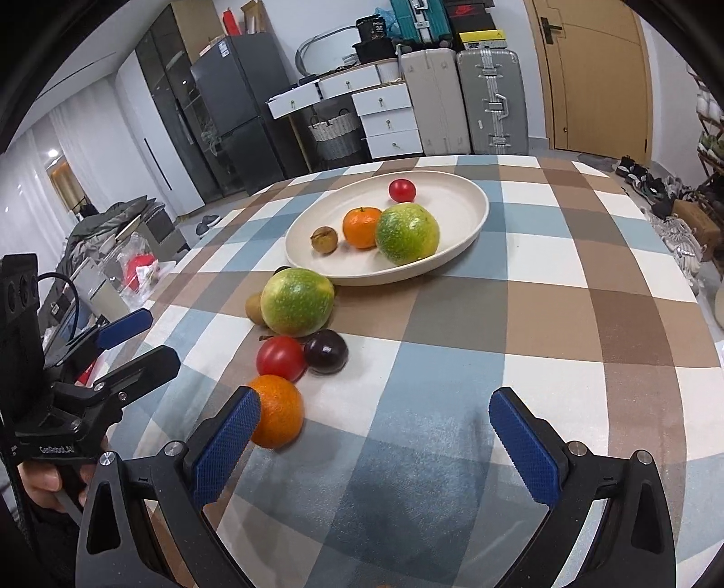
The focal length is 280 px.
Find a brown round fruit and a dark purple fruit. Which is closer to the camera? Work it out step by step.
Brown round fruit: at (325, 237), depth ≈ 27.4 cm
Dark purple fruit: at (325, 350), depth ≈ 17.8 cm
Comparison: 17.8 < 27.4
Answer: dark purple fruit
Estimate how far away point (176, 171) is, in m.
2.845
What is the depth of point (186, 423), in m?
0.186
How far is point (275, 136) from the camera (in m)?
2.058
